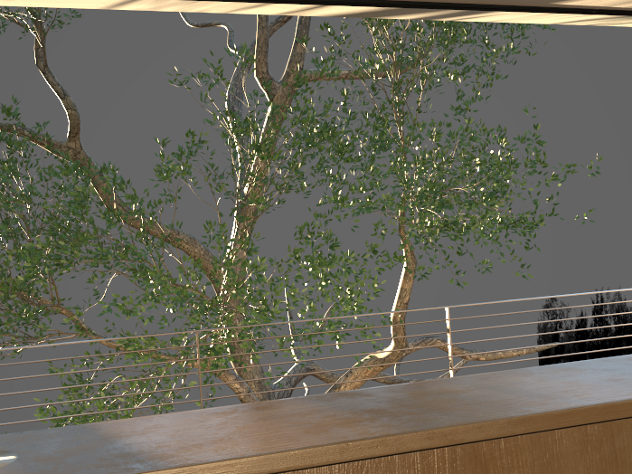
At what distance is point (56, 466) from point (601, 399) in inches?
24.3

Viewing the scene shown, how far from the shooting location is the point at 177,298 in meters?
7.06

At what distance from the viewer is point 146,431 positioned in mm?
986

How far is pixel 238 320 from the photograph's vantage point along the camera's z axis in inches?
520

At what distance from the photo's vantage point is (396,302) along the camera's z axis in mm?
10629

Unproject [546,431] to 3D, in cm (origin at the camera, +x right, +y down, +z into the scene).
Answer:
(26, 22, 89)

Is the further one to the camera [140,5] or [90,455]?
[140,5]

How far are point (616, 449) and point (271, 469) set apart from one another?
1.34ft

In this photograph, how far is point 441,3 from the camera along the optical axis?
4250mm

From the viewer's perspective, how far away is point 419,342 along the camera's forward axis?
12.3 meters

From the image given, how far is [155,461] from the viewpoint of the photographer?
830 millimetres

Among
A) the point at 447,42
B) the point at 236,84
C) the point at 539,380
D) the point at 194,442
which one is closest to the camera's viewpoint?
the point at 194,442

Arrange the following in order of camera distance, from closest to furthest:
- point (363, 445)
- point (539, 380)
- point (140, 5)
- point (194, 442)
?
1. point (363, 445)
2. point (194, 442)
3. point (539, 380)
4. point (140, 5)

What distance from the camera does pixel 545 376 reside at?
1129mm

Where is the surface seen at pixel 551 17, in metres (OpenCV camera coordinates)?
(1.48, -1.38, 4.90)

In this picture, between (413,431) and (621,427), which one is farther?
(621,427)

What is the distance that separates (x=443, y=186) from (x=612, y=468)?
7978mm

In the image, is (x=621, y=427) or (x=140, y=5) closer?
(x=621, y=427)

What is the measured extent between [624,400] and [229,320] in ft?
23.8

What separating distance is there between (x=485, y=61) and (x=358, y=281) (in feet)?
9.73

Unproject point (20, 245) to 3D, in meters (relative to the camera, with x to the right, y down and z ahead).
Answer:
(-3.59, 0.10, 10.16)

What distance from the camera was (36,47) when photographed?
1096 cm

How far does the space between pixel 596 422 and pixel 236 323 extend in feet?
40.8
